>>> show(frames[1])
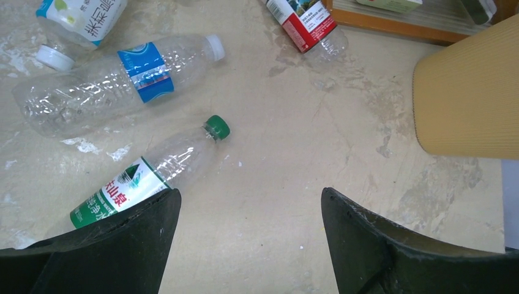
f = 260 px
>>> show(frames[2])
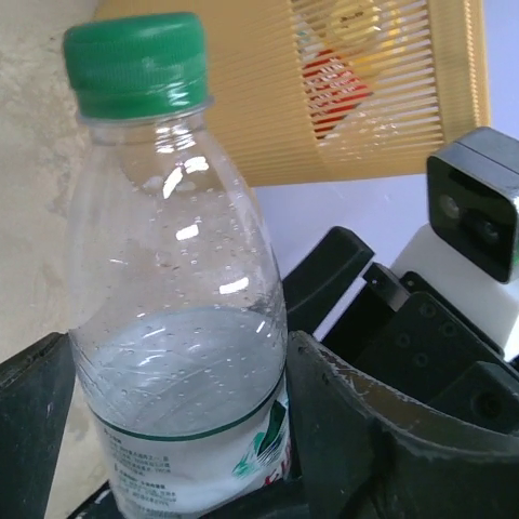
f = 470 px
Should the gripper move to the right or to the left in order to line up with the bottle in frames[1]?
left
